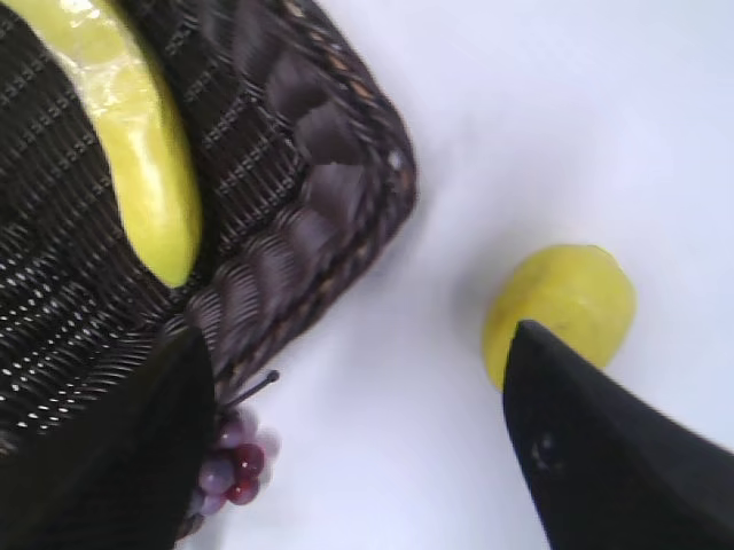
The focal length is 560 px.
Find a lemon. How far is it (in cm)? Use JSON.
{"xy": [563, 300], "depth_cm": 24.4}
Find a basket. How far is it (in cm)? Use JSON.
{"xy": [310, 172], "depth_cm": 25.8}
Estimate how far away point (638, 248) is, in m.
0.30
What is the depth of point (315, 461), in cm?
31.9
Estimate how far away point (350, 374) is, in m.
0.31
